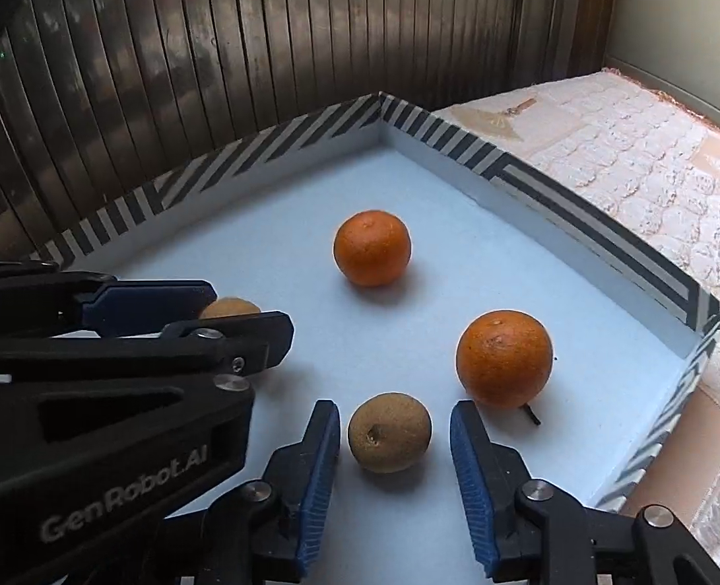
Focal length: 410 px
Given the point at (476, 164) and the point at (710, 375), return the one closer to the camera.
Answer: point at (710, 375)
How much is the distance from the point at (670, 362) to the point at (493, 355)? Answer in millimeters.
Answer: 95
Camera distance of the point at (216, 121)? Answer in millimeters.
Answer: 309
